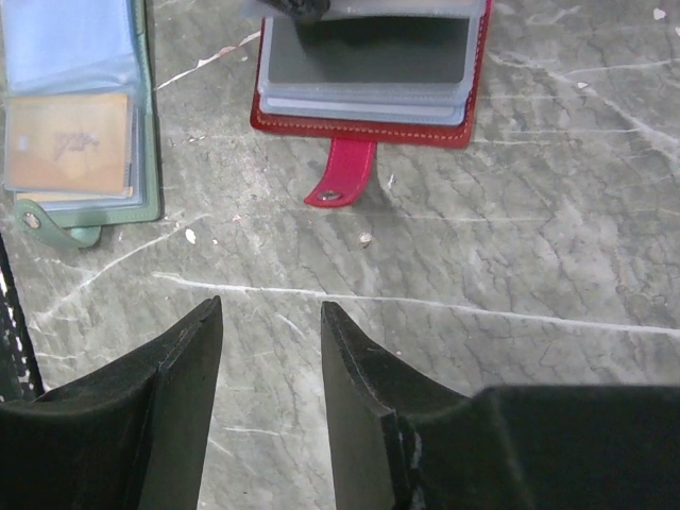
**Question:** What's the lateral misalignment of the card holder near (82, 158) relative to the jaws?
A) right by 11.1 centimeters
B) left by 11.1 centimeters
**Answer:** B

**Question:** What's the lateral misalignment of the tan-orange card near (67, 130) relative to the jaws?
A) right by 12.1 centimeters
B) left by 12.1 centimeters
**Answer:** B

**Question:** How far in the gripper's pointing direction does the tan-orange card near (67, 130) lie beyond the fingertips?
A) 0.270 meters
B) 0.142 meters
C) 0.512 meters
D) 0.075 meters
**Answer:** B

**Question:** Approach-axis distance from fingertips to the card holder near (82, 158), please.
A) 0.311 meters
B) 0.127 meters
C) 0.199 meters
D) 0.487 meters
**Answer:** B

